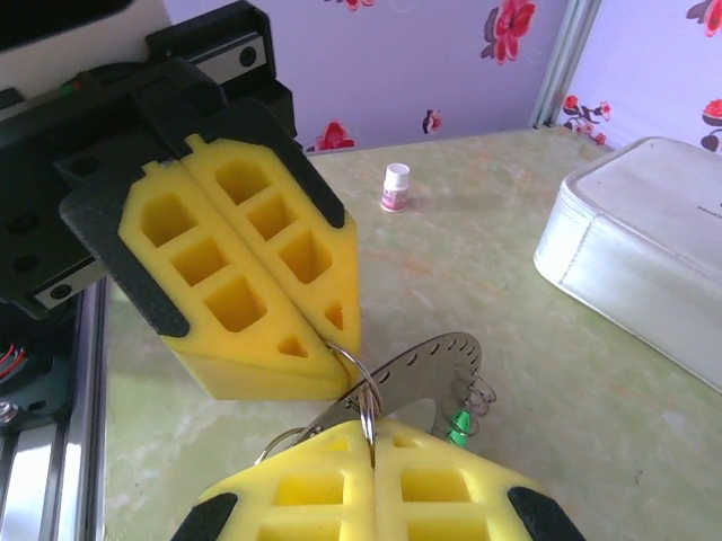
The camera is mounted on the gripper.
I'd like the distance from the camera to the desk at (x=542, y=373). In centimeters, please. 35.9 centimeters.
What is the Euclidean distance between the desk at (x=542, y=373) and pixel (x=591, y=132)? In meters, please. 0.560 meters.
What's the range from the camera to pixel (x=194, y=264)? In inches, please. 3.8 inches.
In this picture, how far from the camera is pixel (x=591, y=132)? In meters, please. 0.746 meters.
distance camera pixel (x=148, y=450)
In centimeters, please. 28.9 centimeters.
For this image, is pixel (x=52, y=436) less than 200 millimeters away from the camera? No.
